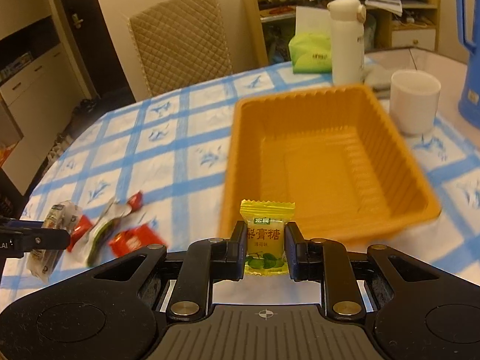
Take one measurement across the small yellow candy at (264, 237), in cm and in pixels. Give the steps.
Actual span ≈ 4.0 cm
Opposite edges: (262, 275), (267, 201)
Span in pixels = sqrt((267 - 262)^2 + (275 - 201)^2) = 74 px
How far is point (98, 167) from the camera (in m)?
0.485
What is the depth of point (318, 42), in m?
0.582
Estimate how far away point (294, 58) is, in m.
0.609
